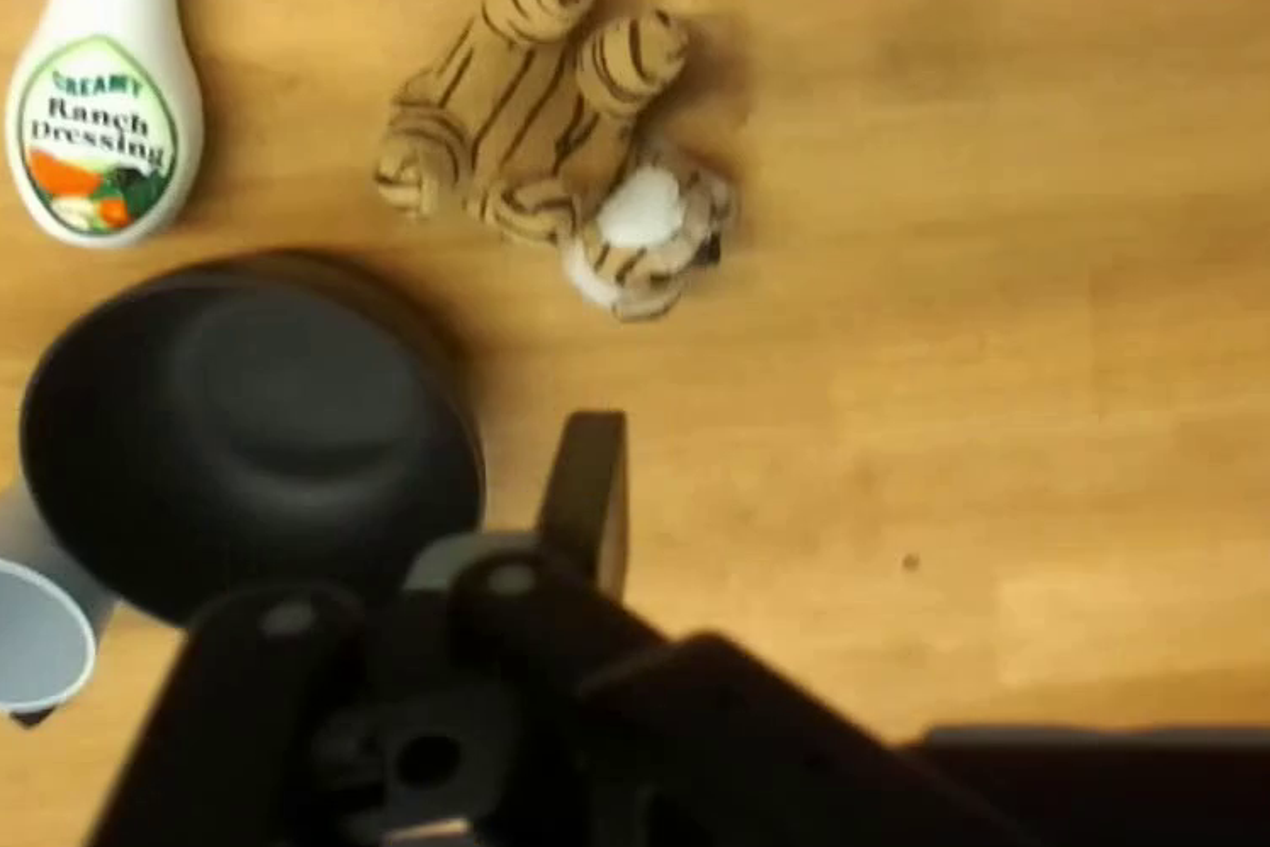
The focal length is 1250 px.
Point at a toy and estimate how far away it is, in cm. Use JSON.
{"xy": [518, 143], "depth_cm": 42.0}
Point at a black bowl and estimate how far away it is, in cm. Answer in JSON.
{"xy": [247, 440], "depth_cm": 53.3}
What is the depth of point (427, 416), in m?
0.520
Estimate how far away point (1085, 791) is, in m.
0.091
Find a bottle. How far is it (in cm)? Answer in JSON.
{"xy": [102, 123], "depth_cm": 42.6}
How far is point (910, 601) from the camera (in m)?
0.588
